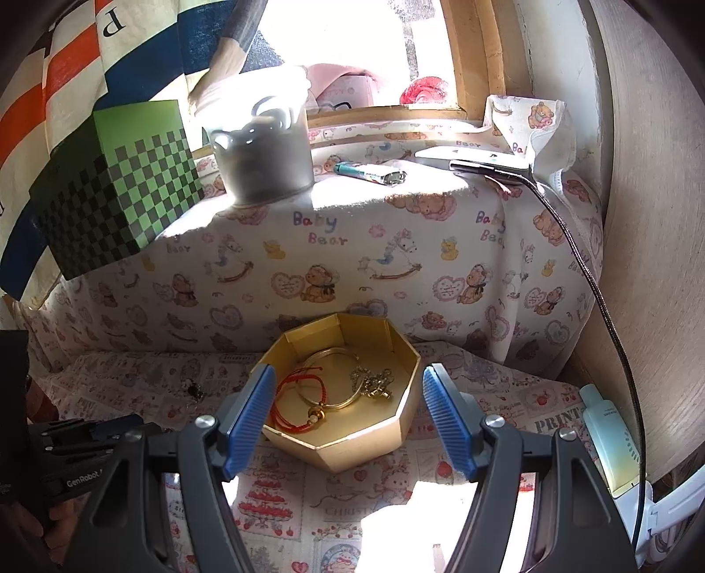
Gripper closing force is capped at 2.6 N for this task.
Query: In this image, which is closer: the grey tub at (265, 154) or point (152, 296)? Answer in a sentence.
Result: The nearer to the camera, of the grey tub at (265, 154) and point (152, 296), is the grey tub at (265, 154).
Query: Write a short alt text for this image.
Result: A gripper's two blue-padded fingers reach toward an open box of jewellery on a patterned cloth by a sunny window.
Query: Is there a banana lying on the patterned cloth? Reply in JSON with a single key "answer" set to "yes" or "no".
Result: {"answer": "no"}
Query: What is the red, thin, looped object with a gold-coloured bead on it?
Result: It looks like a red cord bracelet with a gold-coloured charm.
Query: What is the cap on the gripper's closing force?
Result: 2.6 N
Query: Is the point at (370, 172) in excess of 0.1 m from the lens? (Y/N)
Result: Y
